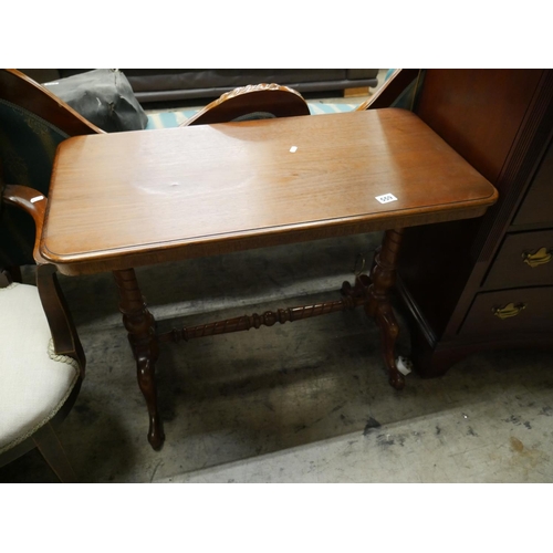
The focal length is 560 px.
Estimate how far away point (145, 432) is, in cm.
178.5
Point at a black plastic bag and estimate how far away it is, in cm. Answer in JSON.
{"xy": [102, 100], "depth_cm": 190.0}
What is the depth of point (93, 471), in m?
1.693
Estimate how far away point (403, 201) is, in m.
1.365
